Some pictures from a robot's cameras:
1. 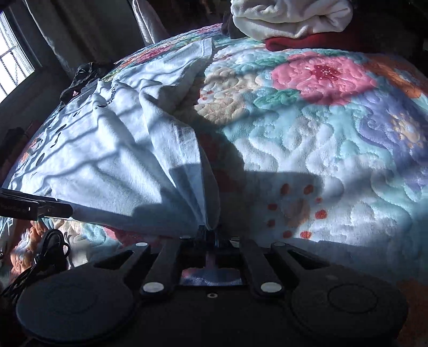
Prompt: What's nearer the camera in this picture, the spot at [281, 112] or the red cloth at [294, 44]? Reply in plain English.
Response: Pretty sure it's the spot at [281, 112].

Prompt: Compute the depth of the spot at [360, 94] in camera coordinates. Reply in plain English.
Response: It's 17.8 centimeters away.

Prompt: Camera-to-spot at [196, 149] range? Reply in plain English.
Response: I'd estimate 15.7 centimeters.

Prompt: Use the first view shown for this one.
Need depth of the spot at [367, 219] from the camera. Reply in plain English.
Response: Roughly 11.3 centimeters from the viewpoint.

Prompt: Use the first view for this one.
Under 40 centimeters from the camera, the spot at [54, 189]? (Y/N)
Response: Y

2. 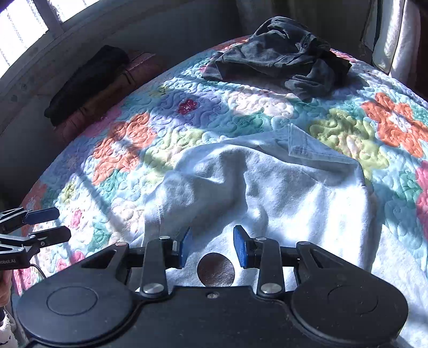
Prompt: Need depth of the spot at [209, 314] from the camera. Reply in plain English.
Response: The camera is 4.8 centimeters from the spot at [209, 314].

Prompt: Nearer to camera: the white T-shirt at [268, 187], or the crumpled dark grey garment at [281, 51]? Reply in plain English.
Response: That's the white T-shirt.

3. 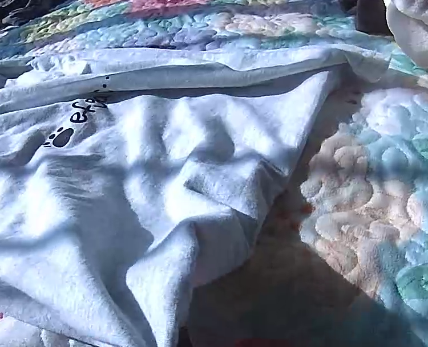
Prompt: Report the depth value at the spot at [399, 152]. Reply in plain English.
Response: 30.0 centimeters from the camera.

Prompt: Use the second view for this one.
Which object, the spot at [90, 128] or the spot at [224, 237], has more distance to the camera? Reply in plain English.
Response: The spot at [90, 128] is more distant.

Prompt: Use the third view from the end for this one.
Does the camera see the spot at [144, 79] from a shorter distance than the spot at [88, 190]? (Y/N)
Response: N

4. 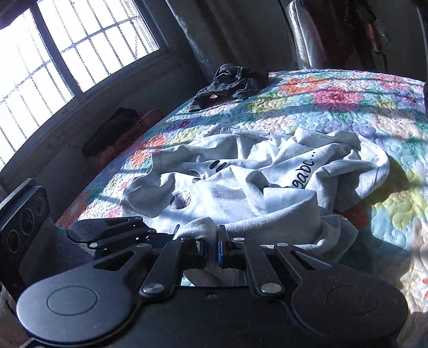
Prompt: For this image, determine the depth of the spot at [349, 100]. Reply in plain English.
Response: Looks like 40.1 centimeters.

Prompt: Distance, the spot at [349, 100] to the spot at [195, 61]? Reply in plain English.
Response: About 118.4 centimeters apart.

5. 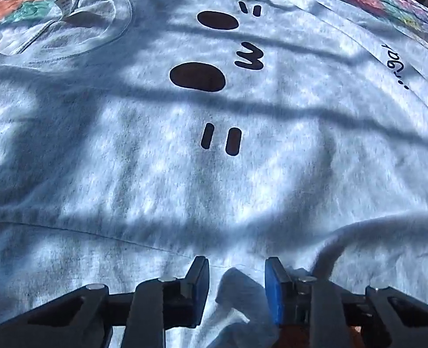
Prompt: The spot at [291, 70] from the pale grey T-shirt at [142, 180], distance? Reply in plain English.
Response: 19.8 centimeters

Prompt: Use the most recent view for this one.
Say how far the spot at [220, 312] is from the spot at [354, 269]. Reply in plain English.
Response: Looks like 9.3 centimeters.

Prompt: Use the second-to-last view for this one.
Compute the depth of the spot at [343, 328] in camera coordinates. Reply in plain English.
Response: I'd estimate 3.4 centimeters.

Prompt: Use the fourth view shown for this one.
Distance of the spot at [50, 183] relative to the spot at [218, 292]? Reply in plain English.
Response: approx 119.4 centimeters

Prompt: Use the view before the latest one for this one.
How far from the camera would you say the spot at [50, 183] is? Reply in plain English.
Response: It's 84.2 centimeters away.

